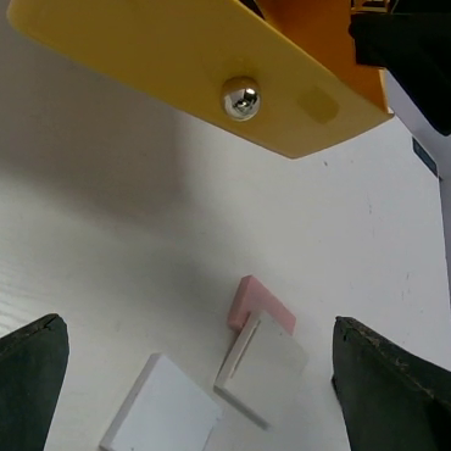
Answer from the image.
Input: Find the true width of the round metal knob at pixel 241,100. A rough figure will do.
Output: 0.02 m
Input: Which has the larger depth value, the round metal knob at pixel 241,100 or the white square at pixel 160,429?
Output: The white square
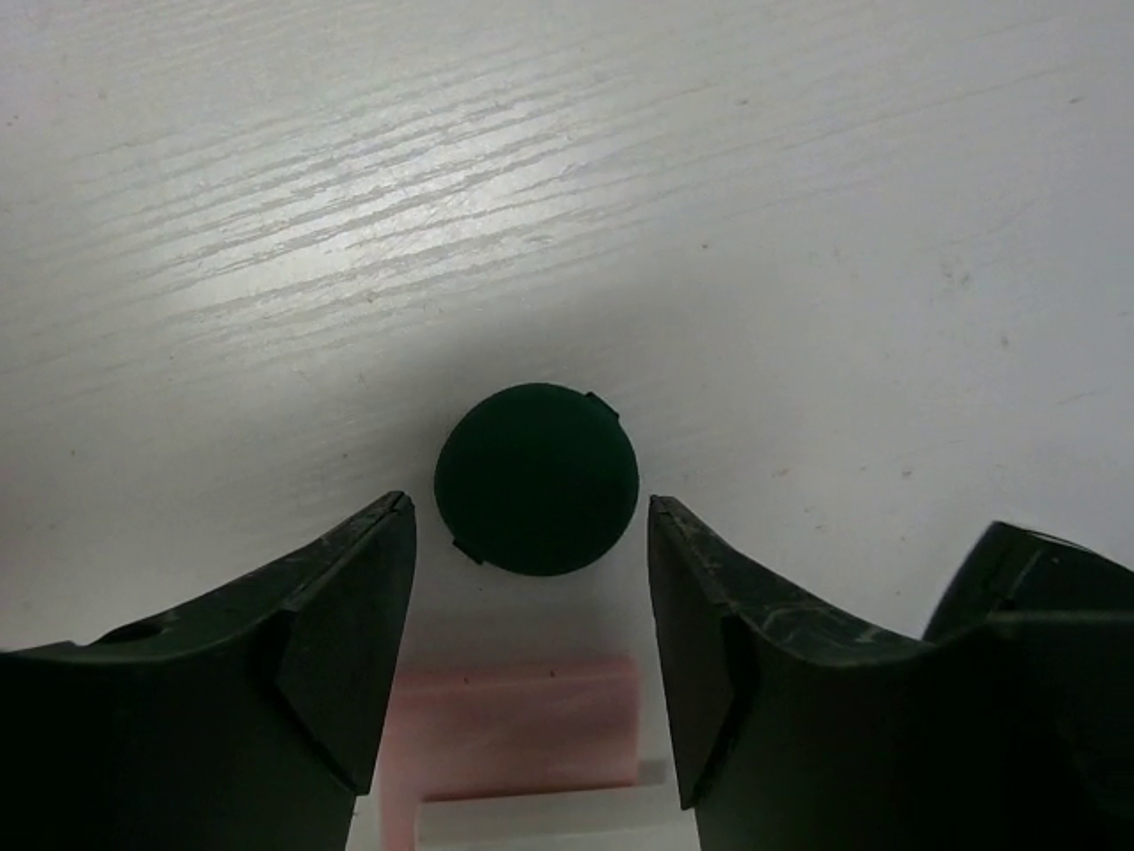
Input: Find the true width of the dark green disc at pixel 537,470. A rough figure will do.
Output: 0.05 m
